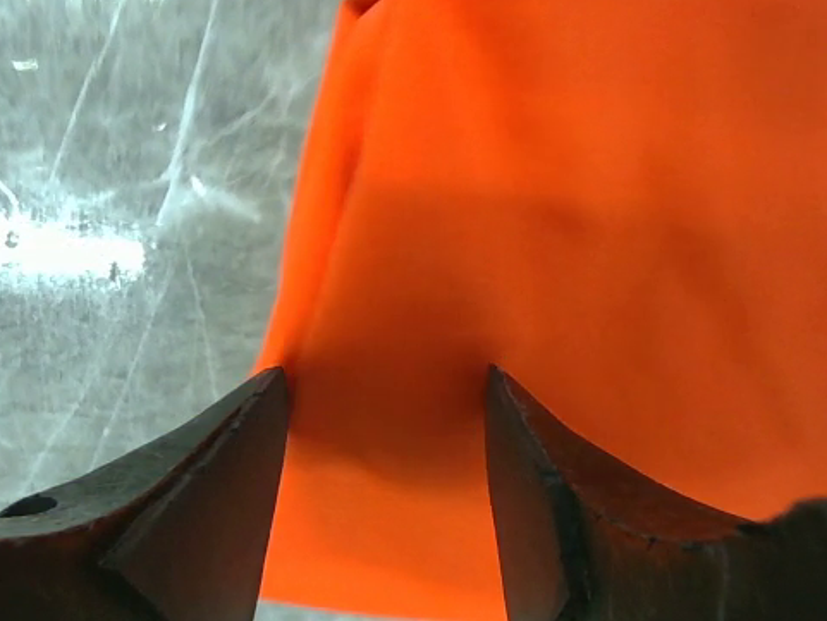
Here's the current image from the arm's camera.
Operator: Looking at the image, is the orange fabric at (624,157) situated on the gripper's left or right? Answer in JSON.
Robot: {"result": "right"}
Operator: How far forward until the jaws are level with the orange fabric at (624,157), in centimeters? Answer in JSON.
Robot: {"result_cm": 4}
